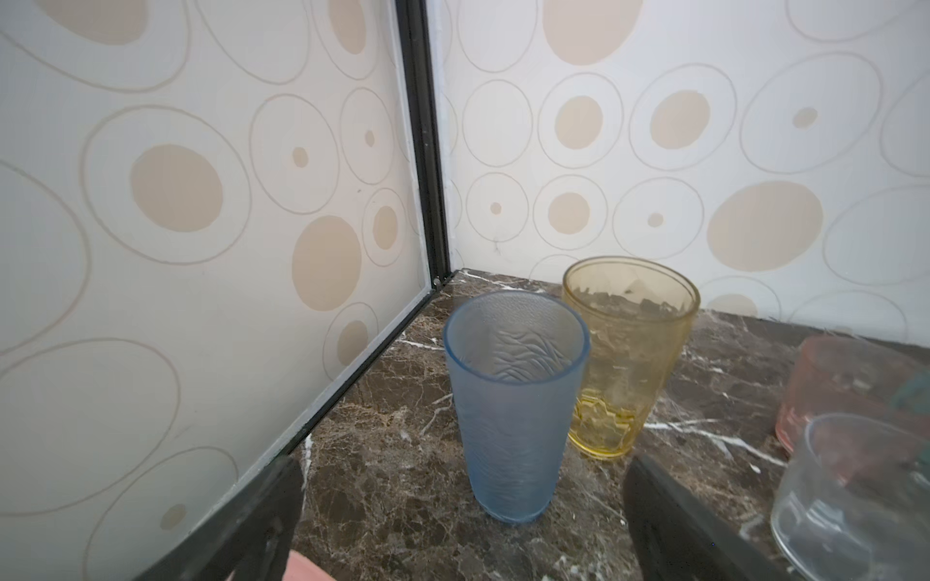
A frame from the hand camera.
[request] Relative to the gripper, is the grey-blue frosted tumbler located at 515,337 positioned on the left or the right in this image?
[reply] right
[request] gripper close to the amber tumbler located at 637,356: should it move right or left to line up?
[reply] right
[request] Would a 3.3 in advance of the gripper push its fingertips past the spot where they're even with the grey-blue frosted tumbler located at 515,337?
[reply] no
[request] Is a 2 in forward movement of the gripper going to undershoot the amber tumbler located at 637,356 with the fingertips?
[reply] yes
